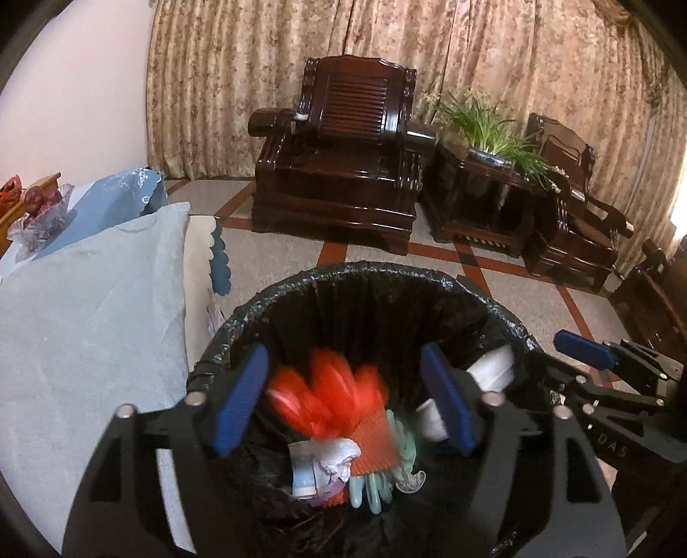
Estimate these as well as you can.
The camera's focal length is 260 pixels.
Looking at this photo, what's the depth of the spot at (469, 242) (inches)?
59.0 inches.
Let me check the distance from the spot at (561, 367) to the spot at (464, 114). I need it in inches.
61.6 inches.
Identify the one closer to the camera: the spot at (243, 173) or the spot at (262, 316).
The spot at (262, 316).
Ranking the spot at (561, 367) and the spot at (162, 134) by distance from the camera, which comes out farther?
The spot at (162, 134).
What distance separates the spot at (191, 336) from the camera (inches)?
9.4 inches.
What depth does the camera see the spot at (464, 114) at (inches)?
46.4 inches.
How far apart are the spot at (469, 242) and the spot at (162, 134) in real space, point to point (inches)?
104.4 inches.
